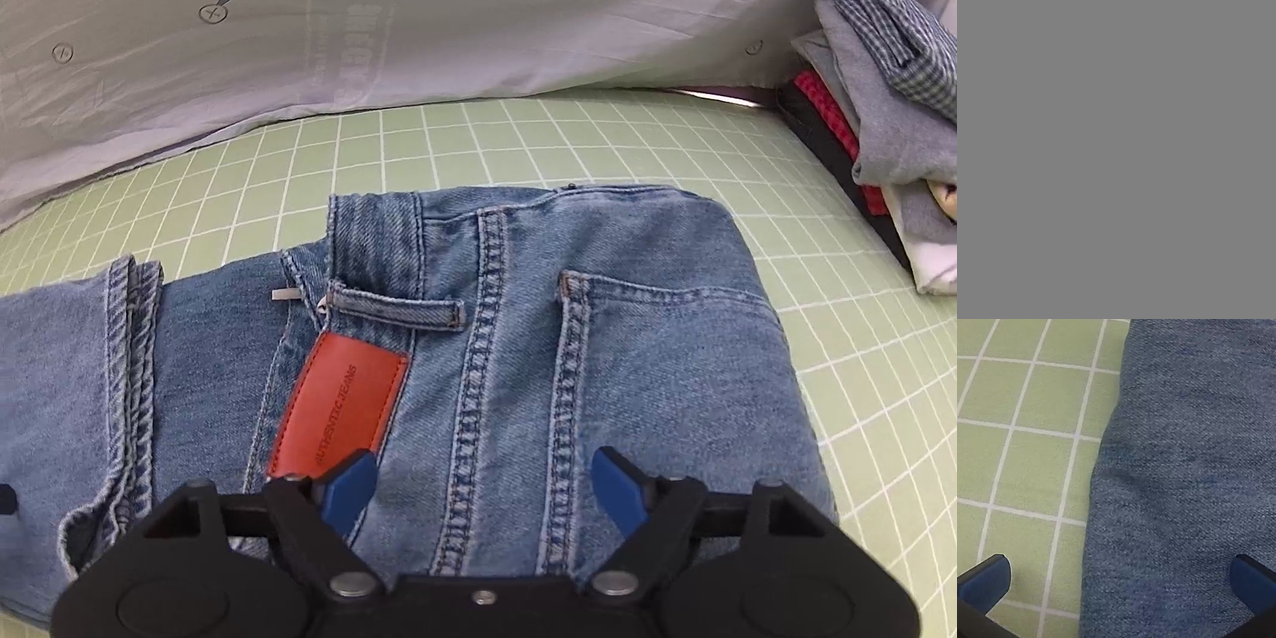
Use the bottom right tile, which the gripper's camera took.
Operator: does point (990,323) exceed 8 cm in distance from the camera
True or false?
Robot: true
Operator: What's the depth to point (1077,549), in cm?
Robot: 15.9 cm
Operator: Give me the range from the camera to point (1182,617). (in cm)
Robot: 13.7 cm
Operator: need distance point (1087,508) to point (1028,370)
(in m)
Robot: 0.092 m
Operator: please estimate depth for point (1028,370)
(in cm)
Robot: 18.9 cm
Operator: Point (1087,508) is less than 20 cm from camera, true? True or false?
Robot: true
